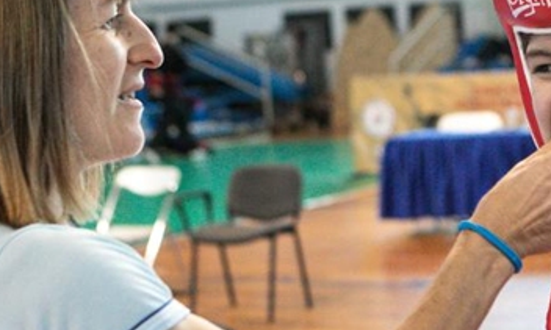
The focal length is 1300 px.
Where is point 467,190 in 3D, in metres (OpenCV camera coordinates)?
(1.30, 0.17, 8.73)

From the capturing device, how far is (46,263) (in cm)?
121

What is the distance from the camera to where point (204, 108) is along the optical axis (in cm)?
1980

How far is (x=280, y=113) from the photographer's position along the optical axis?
64.2 ft

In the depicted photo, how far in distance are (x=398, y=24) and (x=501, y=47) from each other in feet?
10.5

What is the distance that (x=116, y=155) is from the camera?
1.38 meters

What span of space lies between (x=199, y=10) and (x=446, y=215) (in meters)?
12.0

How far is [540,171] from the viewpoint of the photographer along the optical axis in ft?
4.34

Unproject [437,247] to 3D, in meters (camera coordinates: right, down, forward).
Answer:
(1.07, 0.55, 8.55)

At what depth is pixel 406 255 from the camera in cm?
832

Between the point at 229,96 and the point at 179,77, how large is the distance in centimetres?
357

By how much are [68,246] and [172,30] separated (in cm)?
1940

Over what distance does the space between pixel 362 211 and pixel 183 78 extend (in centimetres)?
1010

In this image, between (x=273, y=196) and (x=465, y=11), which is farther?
(x=465, y=11)

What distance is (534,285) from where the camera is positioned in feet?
23.3

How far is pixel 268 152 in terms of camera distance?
52.5 feet

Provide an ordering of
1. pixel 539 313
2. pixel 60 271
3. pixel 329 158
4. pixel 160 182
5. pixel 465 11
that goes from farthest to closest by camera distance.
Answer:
1. pixel 465 11
2. pixel 329 158
3. pixel 160 182
4. pixel 539 313
5. pixel 60 271

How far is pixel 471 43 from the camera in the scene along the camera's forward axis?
16.8 meters

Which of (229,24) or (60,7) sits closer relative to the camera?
(60,7)

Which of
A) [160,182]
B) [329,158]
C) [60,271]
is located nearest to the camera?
[60,271]

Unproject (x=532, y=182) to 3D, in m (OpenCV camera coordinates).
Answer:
(0.26, 0.02, 1.32)

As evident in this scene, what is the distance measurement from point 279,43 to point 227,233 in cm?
1303
